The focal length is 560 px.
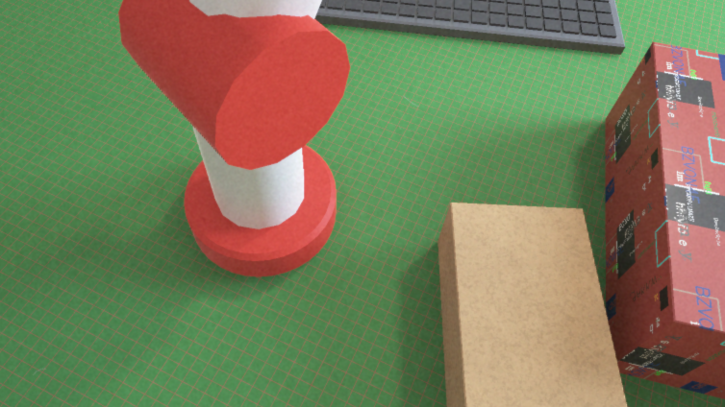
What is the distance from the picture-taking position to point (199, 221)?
0.421 metres

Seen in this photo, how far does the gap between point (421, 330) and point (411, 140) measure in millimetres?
180

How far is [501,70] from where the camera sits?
572 millimetres

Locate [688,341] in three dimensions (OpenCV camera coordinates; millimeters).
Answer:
(196, 83, 346)

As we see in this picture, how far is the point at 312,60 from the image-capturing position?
292 mm

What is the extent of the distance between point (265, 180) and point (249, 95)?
0.104 metres

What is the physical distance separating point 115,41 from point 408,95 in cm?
30.5

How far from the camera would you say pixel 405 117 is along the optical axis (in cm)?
53.2

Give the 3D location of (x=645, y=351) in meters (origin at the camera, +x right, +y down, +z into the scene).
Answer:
(0.183, 0.096, 0.371)

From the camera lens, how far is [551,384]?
1.128ft

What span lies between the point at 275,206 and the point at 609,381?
24.2 centimetres

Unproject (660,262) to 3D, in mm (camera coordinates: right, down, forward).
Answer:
(189, 37, 363)

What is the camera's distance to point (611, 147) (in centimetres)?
50.6

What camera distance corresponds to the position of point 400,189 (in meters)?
0.487

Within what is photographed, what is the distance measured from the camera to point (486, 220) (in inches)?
15.91

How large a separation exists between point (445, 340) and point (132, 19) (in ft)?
0.953

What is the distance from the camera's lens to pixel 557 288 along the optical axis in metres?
0.378
